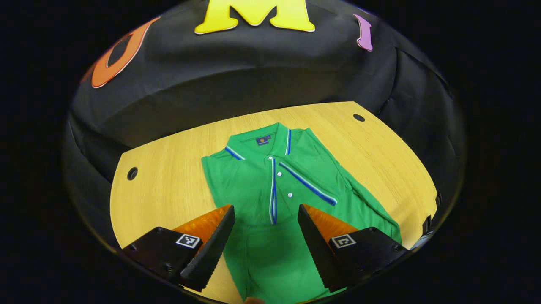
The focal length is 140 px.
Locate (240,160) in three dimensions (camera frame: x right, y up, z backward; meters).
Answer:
(-0.065, -0.014, -0.299)

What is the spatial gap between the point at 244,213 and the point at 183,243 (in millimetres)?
161

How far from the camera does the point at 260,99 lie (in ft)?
1.334

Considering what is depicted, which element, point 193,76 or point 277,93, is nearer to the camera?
point 193,76

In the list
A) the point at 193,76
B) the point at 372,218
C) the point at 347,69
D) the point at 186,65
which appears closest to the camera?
the point at 372,218

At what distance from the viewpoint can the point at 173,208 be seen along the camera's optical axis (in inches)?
8.11

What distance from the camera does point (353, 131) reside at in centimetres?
37.0

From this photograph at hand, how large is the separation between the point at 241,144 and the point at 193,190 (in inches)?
6.72

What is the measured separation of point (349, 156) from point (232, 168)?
0.922 ft

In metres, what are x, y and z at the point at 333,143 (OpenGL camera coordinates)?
(0.168, 0.033, -0.328)

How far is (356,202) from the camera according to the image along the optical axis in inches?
8.14

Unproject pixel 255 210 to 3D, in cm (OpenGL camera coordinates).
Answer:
(-2.5, -10.8, -21.1)

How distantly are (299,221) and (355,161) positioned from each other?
0.786ft

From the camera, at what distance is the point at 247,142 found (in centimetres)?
34.0

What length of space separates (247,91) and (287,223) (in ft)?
1.291

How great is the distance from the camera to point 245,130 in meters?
0.386

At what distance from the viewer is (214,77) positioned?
0.283 meters

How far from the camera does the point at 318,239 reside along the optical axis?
81mm

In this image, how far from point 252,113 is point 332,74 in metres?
0.343

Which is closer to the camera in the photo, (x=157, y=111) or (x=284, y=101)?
(x=157, y=111)

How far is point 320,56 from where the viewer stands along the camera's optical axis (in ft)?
1.001

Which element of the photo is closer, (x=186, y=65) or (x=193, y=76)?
(x=186, y=65)

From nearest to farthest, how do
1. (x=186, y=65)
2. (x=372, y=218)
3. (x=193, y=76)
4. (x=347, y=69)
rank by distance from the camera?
(x=372, y=218) → (x=186, y=65) → (x=193, y=76) → (x=347, y=69)
